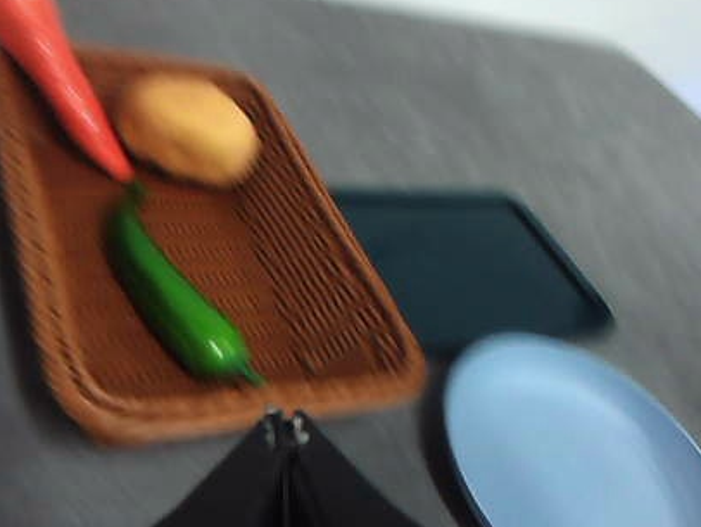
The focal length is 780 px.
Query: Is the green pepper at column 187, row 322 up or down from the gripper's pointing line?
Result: down
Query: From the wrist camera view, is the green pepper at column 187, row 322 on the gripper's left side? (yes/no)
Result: yes
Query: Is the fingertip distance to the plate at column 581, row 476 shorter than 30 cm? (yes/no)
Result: no
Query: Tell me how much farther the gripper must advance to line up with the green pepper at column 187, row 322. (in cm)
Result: approximately 25.4 cm
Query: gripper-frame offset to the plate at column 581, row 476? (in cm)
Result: right: 18.4 cm, down: 21.6 cm, forward: 30.3 cm
